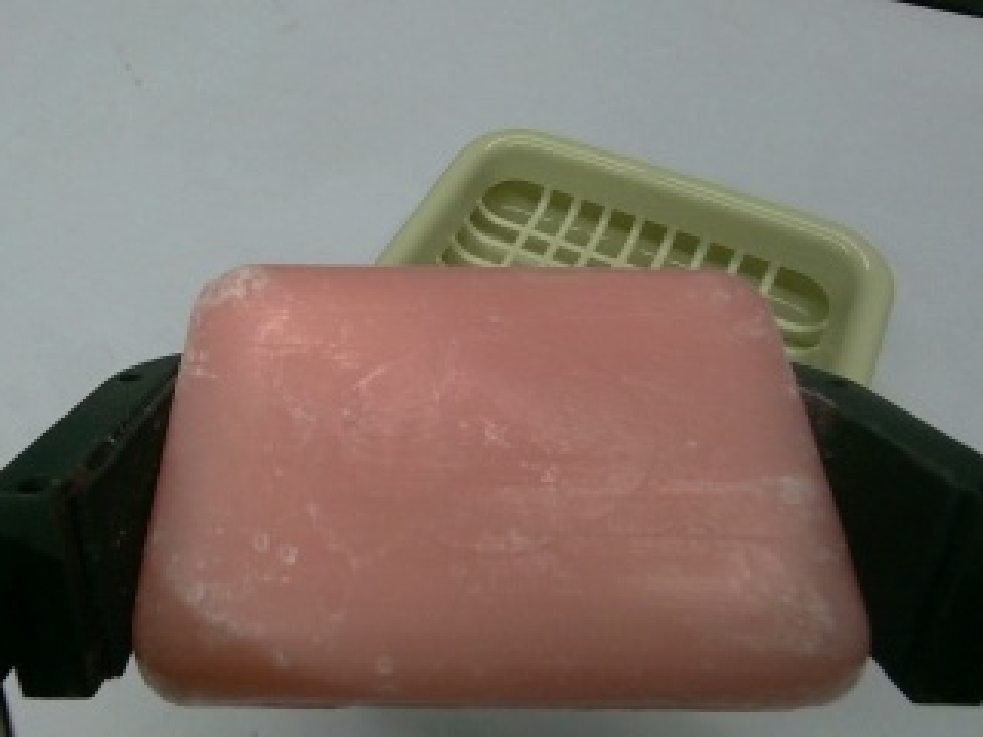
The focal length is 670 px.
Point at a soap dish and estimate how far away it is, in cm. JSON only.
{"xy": [542, 201], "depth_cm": 20.8}
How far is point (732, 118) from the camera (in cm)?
24.8
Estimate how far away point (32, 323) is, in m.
0.220
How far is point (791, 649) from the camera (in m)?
0.062
